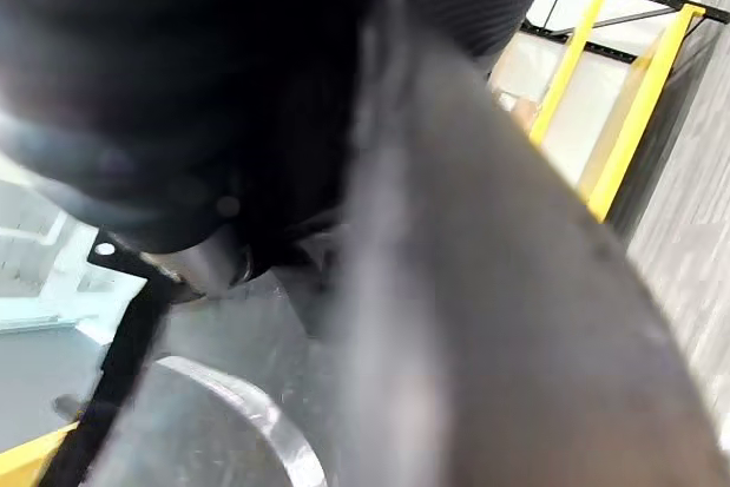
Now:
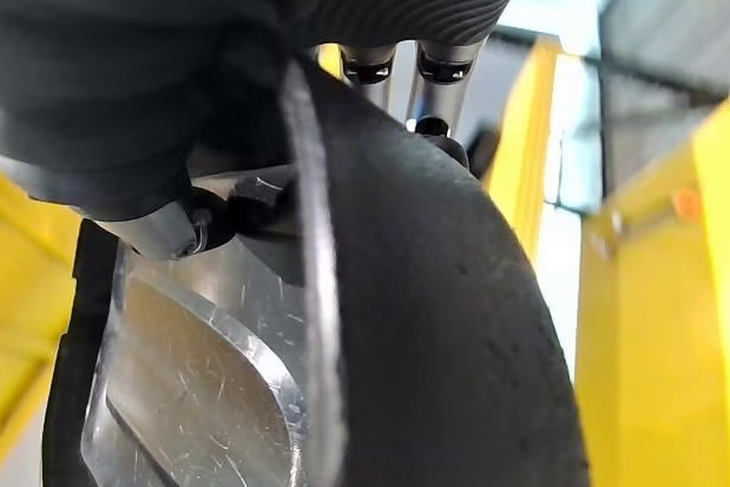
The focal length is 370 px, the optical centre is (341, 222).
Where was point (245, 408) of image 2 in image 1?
out of view
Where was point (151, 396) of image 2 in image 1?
out of view
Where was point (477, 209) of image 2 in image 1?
on the gripper
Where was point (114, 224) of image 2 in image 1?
on the gripper
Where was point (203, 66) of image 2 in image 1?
on the gripper
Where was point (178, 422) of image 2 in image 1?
out of view
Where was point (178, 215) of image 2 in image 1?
on the gripper
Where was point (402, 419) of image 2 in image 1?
on the gripper
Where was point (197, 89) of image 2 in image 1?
on the gripper
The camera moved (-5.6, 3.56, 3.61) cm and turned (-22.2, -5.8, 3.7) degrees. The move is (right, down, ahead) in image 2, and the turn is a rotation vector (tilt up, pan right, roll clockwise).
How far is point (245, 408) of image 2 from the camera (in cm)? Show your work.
Match in image 1: out of view, so can't triangulate
Depth ≈ 12.9 cm
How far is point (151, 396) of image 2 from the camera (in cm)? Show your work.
Match in image 1: out of view, so can't triangulate
Depth ≈ 14.8 cm
